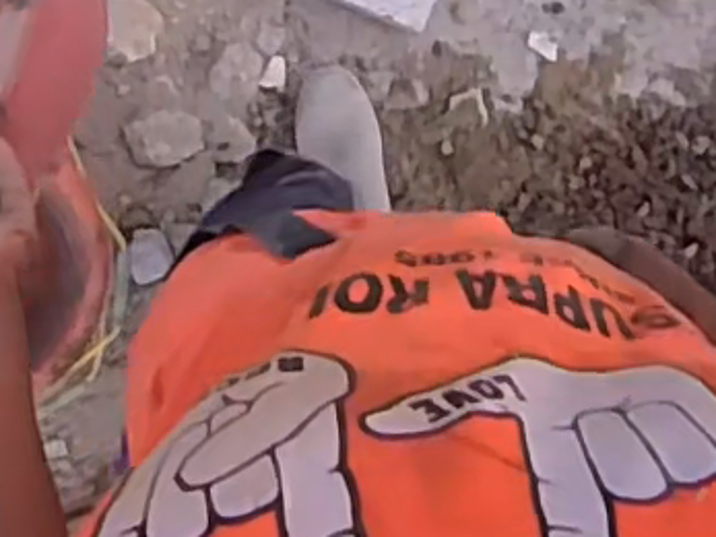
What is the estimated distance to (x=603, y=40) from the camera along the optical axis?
153.0cm

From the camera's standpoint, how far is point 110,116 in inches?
53.70

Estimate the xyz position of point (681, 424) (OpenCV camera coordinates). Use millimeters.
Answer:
(95, 46, 335)

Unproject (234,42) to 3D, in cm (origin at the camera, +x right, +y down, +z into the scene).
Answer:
(-15.3, -28.1, 143.8)

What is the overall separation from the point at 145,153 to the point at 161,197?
0.063m

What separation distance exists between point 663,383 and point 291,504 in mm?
134

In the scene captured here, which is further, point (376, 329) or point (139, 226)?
point (139, 226)

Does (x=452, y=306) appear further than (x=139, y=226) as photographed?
No

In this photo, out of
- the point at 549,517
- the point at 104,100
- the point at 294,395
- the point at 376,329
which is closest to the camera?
the point at 549,517

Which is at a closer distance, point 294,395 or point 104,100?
point 294,395

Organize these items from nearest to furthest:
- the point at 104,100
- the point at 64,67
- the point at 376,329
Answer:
the point at 376,329, the point at 64,67, the point at 104,100

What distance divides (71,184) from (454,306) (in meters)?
0.792

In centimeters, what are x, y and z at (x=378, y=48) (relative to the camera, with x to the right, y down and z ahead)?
(2.7, -28.5, 148.9)

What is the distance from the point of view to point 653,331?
42.8 cm

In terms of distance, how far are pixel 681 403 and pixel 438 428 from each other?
0.261ft

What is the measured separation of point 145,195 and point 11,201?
0.691 meters

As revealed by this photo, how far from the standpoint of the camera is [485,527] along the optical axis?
0.958ft

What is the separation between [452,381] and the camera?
350 mm

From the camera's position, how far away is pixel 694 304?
0.700 metres

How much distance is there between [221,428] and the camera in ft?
1.104

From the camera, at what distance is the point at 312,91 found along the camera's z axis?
1.461 m

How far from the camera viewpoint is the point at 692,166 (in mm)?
1511

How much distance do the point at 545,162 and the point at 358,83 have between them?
0.264m
